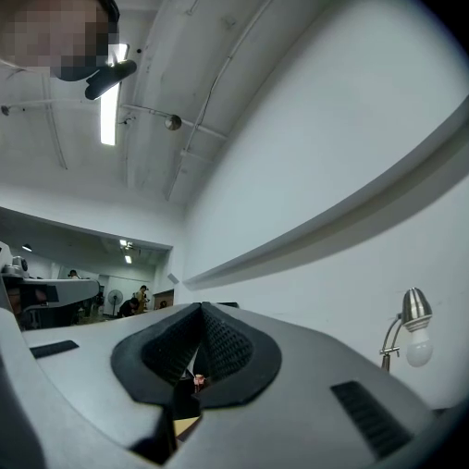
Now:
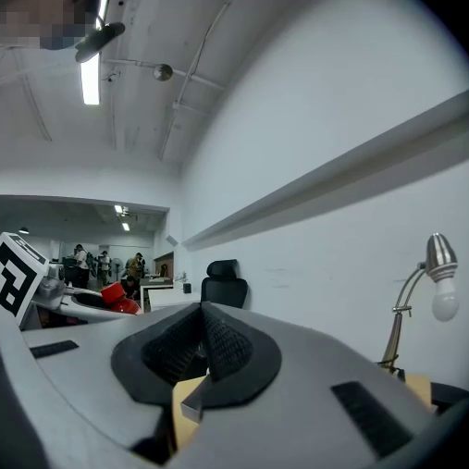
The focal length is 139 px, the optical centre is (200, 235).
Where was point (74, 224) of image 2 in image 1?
[77, 251]
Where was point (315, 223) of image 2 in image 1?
[311, 269]
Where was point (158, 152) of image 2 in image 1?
[165, 192]
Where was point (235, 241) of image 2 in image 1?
[236, 284]
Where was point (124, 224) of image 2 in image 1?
[126, 256]
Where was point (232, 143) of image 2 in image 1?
[233, 191]
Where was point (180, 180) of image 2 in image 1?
[185, 221]
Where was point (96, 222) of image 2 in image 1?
[99, 251]
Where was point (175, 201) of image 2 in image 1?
[178, 240]
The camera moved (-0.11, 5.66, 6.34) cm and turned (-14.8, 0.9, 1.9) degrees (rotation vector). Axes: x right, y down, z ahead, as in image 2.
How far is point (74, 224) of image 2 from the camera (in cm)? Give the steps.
In image 1: (77, 251)
Lens distortion: too large to triangulate
Depth by eye ≈ 457.7 cm
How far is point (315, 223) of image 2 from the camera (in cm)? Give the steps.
In image 1: (311, 269)
Lens distortion: too large to triangulate
Depth by eye ≈ 59.6 cm
